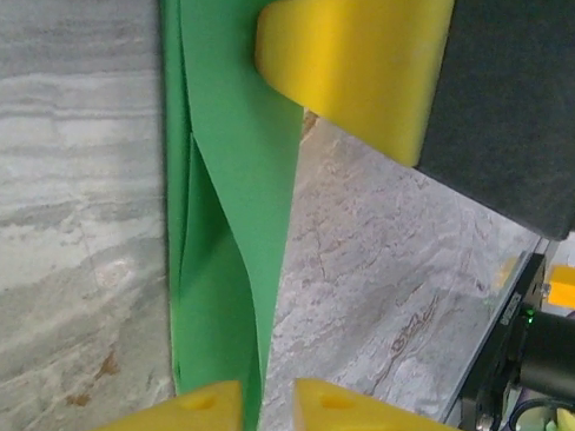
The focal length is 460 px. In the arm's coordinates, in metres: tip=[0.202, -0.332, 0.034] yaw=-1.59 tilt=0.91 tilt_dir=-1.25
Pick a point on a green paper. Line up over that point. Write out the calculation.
Green paper: pixel (232, 130)
Spot straight below the gripper: (200, 374)
Gap right in the picture ~ 0.009 m
Gap up in the picture ~ 0.055 m
Picture right, in the arm's axes = (cos(yaw), sin(yaw)) = (cos(-1.59), sin(-1.59)) = (-0.019, -1.000)
Picture up, in the arm's axes = (-sin(yaw), cos(yaw)) = (1.000, -0.019)
Move = gap right * picture right + gap up * picture up = 0.009 * (-0.019, -1.000) + 0.055 * (1.000, -0.019) = (0.055, -0.010) m
Goal = tip + move = (0.202, -0.332) + (0.055, -0.010) = (0.257, -0.342) m
Length of the move = sqrt(0.055**2 + (-0.010)**2) = 0.056 m
Lined up before moving (within 0.02 m)? 0.056 >= 0.02, so no
